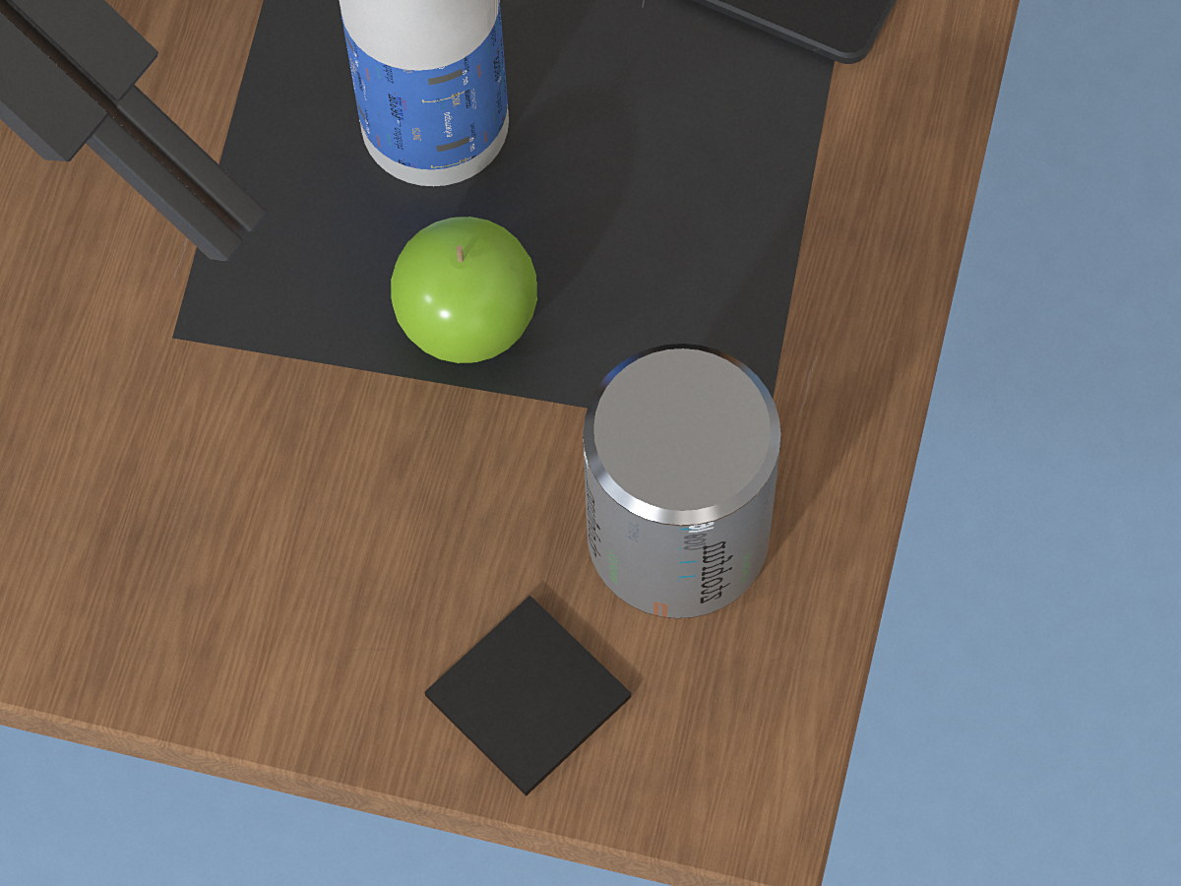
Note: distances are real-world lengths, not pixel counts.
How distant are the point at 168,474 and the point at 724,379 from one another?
0.251 metres

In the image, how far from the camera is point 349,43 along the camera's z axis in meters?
1.212

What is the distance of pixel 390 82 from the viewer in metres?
1.210

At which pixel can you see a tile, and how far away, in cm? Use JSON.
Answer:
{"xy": [528, 695], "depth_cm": 119.1}

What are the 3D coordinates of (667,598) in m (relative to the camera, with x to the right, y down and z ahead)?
(0.030, 0.061, 1.183)

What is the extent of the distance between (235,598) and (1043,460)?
2.621ft

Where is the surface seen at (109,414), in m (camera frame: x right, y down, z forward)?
(-0.200, -0.012, 1.247)

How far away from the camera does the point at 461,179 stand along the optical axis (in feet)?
4.219

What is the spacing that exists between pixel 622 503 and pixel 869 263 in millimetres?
213

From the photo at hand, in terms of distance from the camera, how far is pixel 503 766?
3.870 feet

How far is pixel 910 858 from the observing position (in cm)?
178.7

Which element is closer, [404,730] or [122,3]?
[404,730]

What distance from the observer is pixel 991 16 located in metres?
1.316

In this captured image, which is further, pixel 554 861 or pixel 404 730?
pixel 554 861

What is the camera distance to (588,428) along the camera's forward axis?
1124mm

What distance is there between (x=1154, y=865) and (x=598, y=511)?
2.474 feet

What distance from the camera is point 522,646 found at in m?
1.199

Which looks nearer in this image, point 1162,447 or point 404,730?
point 404,730
